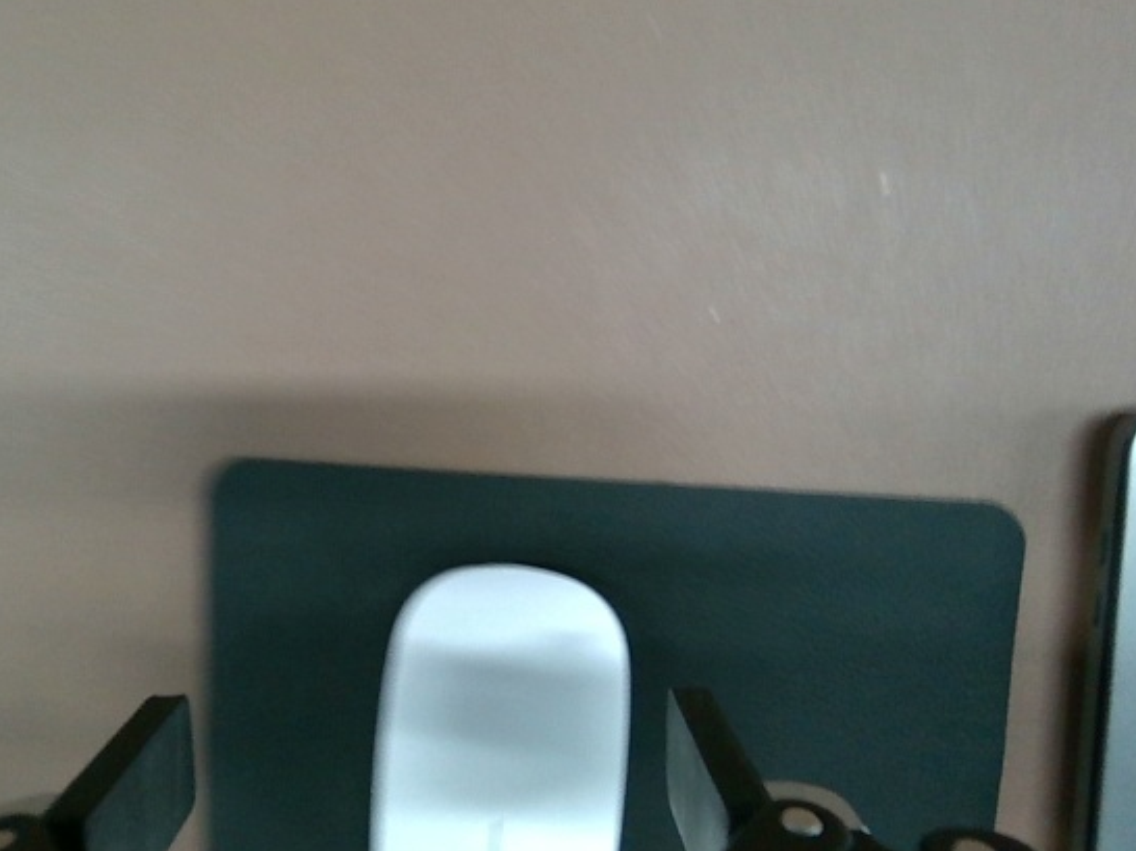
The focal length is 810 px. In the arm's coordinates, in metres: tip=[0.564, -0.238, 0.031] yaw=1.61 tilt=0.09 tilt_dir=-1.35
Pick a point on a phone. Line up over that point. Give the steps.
Phone: at (1109, 808)
Going straight down, the gripper lands at: (453, 647)
Gap right in the image ≈ 0.157 m
Gap up in the image ≈ -0.041 m
Image right, in the arm's axes = (cos(yaw), sin(yaw)) = (cos(1.61), sin(1.61)) = (-0.039, 0.999)
Image up, in the arm's axes = (-sin(yaw), cos(yaw)) = (-0.999, -0.039)
Move = gap right × image right + gap up × image up = 0.157 × (-0.039, 0.999) + (-0.041) × (-0.999, -0.039) = (0.035, 0.158) m
New position = tip + move = (0.564, -0.238) + (0.035, 0.158) = (0.599, -0.080) m
Length of the move = √(0.035² + 0.158²) = 0.162 m
Lined up before moving (within 0.02 m)? 0.162 ≥ 0.02, so no
